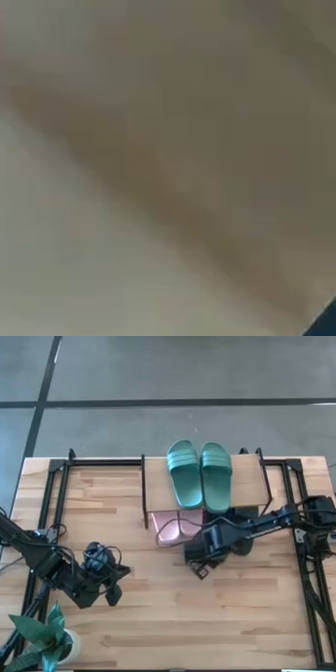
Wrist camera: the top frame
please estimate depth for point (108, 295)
12.5 cm
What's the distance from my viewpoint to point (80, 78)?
11.7 cm
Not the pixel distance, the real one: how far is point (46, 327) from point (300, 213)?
5.5 cm
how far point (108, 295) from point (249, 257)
2.8 cm
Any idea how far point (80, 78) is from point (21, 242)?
3.3 cm
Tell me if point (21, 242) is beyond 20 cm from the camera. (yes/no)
no
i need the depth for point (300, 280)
11.7 cm
